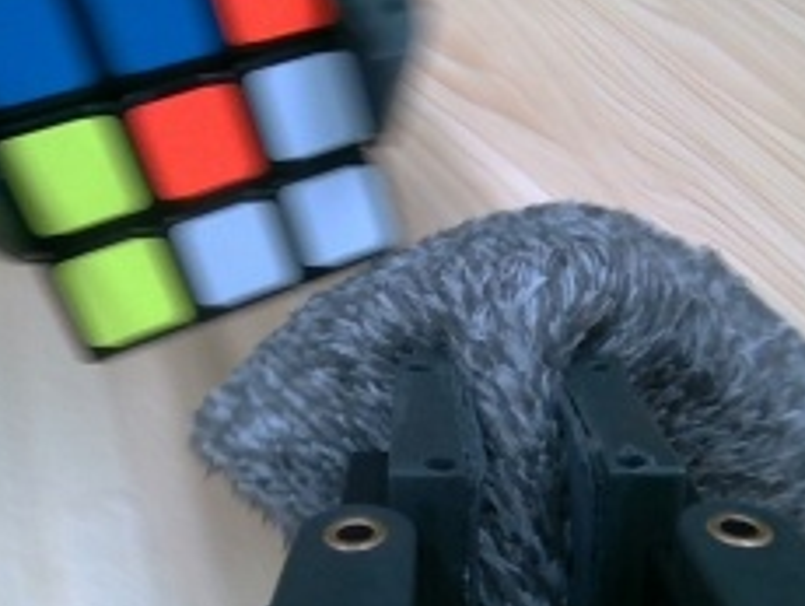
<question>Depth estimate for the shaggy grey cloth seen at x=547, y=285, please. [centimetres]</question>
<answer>9.3 centimetres.</answer>
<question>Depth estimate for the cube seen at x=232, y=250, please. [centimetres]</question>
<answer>12.5 centimetres.</answer>
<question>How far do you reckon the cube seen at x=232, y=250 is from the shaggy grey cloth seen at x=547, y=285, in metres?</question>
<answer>0.058 metres.</answer>
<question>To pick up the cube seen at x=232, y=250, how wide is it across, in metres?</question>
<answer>0.017 metres.</answer>
